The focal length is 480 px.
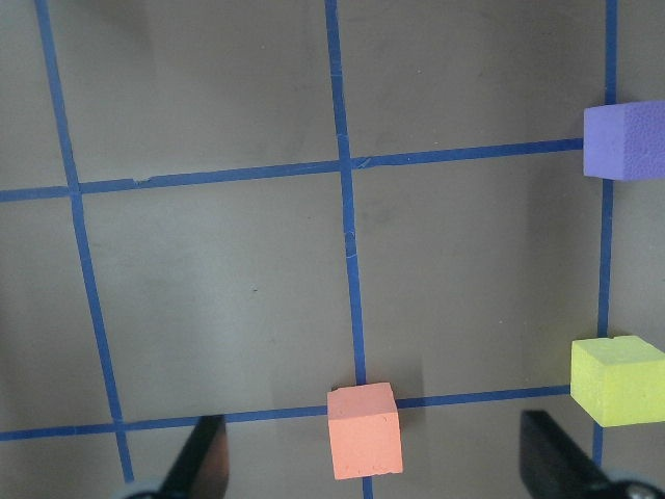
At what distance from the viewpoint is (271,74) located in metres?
0.415

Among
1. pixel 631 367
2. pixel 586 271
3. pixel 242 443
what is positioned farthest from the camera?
pixel 242 443

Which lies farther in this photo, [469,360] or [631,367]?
[469,360]

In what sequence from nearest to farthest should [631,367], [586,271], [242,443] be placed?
[631,367] → [586,271] → [242,443]

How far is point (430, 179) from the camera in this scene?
1.430ft

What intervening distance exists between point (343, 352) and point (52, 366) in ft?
0.932

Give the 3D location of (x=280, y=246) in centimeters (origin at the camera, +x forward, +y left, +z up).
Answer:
(44.7, 5.1, 0.2)

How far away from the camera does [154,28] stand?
16.01 inches

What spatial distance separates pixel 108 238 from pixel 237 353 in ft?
0.528

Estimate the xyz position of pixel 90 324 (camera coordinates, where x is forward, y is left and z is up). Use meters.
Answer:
(0.461, 0.233, -0.072)

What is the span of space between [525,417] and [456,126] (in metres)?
0.329

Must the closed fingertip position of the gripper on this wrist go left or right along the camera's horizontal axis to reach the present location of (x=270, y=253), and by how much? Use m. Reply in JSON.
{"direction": "left", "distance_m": 0.071}

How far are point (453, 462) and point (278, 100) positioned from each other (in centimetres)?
39.5

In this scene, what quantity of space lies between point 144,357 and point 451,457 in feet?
1.062

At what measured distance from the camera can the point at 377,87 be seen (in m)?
0.419

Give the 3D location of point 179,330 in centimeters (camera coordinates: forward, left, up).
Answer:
(46.4, 14.9, -7.7)

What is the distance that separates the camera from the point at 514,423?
488mm

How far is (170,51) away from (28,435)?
1.318ft

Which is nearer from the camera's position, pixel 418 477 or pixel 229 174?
pixel 229 174

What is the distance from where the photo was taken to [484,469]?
498 millimetres

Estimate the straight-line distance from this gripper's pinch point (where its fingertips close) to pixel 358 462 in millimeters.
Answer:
299

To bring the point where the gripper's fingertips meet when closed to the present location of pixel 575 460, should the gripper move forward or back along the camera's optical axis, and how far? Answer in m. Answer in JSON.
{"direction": "back", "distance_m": 0.045}

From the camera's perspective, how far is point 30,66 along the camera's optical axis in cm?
41.2

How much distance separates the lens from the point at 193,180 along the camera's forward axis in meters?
0.434

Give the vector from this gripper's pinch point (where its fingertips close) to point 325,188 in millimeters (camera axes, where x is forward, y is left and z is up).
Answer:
(277, 20, 113)

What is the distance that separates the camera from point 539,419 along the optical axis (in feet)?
0.446
